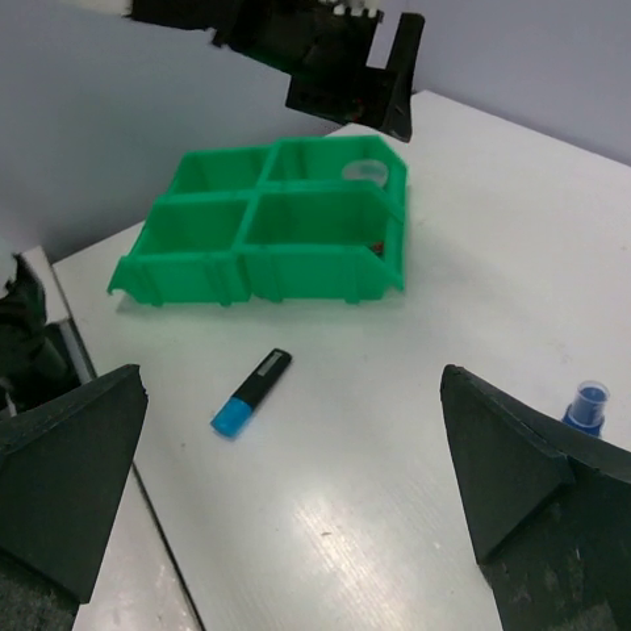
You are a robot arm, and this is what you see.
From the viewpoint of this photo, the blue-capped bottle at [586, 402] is 30.3cm away.
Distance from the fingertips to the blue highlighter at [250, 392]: 35.2cm.
